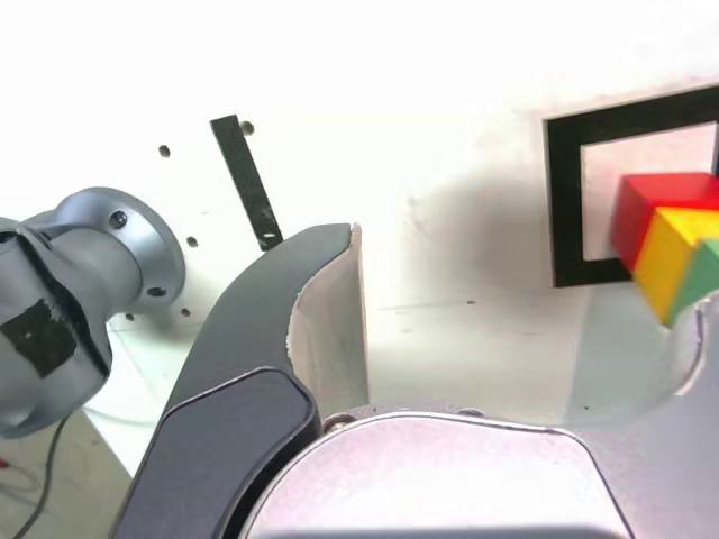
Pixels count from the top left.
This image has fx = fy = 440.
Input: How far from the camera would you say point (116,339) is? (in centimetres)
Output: 39.6 cm, roughly.
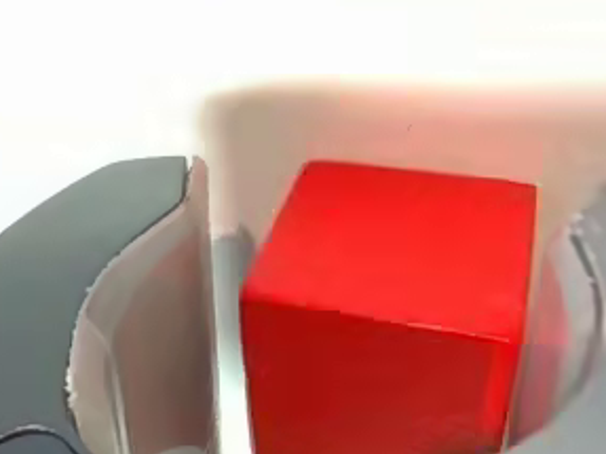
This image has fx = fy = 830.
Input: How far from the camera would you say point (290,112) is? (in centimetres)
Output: 14.3 cm, roughly.
